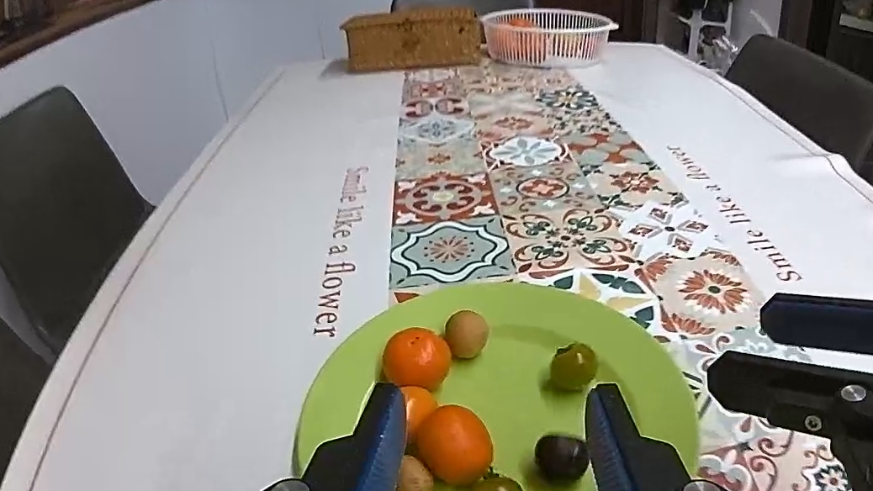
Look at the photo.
> how wide would u say the orange located at [452, 435] is
Use a full sentence.
The physical width of the orange located at [452, 435] comes out to 4.0 centimetres.
> Depth-wise, the orange located at [452, 435] or the wicker box: which comes first? Use a full sentence.
Of the orange located at [452, 435] and the wicker box, the lower depth value goes to the orange.
> How far off is the orange located at [452, 435] from the wicker box located at [415, 37]? Use a full sentence.
The distance from the wicker box located at [415, 37] to the orange located at [452, 435] is 83.8 centimetres.
